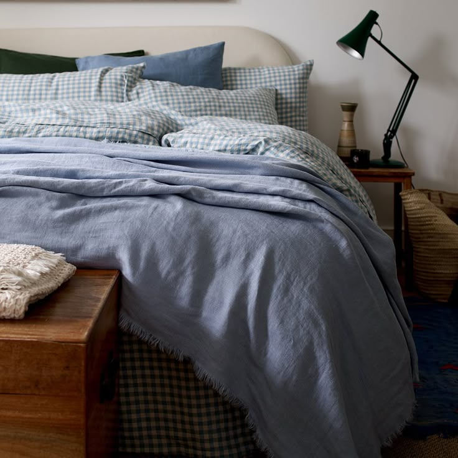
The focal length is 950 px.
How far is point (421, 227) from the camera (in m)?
2.790
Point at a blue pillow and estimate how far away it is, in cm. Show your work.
Location: (172, 66)
Edges: (76, 61), (221, 67)
Size in the image = √((221 - 76)² + (67 - 61)²) = 145 px
Real size ≈ 46.5 cm
Distance = focal length · real size / size in the image = 950 · 46.5 / 145 = 304.7 cm
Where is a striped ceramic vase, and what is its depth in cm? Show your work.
Location: (346, 132)
Edges: (345, 163), (349, 102)
Size in the image = √((349 - 345)² + (163 - 102)²) = 61 px
Real size ≈ 20.4 cm
Distance = focal length · real size / size in the image = 950 · 20.4 / 61 = 317.7 cm
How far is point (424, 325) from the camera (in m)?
2.637
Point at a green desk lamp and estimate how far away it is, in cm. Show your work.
Location: (358, 51)
Edges: (363, 18), (402, 167)
Size in the image = √((402 - 363)² + (167 - 18)²) = 154 px
Real size ≈ 48.9 cm
Distance = focal length · real size / size in the image = 950 · 48.9 / 154 = 301.7 cm
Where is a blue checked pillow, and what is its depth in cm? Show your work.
Location: (208, 101)
Edges: (130, 92), (274, 108)
Size in the image = √((274 - 130)² + (108 - 92)²) = 145 px
Real size ≈ 43.8 cm
Distance = focal length · real size / size in the image = 950 · 43.8 / 145 = 287.0 cm
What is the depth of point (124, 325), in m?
1.912
